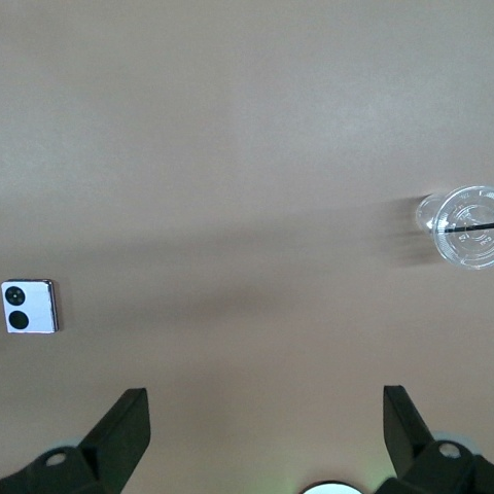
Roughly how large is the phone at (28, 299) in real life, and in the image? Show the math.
Physical size ≈ 8.7 cm
Edge pixels: (27, 279), (32, 333)
Apparent size = √((32 - 27)² + (333 - 279)²) = 54 px
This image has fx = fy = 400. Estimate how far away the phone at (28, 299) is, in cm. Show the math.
Distance = focal length · physical size / apparent size = 400 · 8.7 / 54 = 64.4 cm
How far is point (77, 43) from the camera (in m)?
0.56
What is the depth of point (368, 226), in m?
0.60
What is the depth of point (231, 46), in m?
0.55
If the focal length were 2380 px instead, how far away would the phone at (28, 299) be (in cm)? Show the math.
Distance = focal length · physical size / apparent size = 2380 · 8.7 / 54 = 383.4 cm
